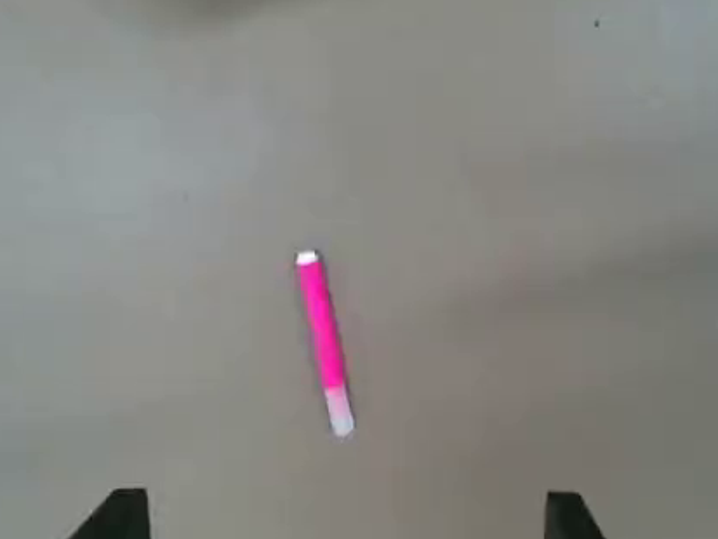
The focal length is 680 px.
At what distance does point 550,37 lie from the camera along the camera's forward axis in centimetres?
44.3

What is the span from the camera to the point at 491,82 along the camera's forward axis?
449mm

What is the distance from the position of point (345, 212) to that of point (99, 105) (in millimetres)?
181

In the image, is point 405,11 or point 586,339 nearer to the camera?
point 405,11

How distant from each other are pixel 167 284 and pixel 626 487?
1.205 ft

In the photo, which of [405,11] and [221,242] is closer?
[405,11]

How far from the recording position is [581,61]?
444 millimetres

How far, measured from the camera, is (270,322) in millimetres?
483

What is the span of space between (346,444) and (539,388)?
0.480ft

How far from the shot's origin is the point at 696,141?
1.472 ft

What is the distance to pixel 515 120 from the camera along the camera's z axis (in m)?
0.453

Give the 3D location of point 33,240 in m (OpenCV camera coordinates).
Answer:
(-0.228, -0.020, 0.482)

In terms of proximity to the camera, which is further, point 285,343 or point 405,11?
point 285,343

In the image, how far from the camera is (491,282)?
0.470 m

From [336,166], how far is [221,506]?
26.8cm

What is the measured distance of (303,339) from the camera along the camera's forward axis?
48.4cm

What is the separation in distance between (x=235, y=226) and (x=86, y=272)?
112mm

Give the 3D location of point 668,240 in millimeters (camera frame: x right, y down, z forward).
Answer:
(216, -20, 460)

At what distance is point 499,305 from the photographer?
1.550ft

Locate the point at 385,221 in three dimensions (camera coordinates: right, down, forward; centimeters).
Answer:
(1.8, -3.3, 46.7)

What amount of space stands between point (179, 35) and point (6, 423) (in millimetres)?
309
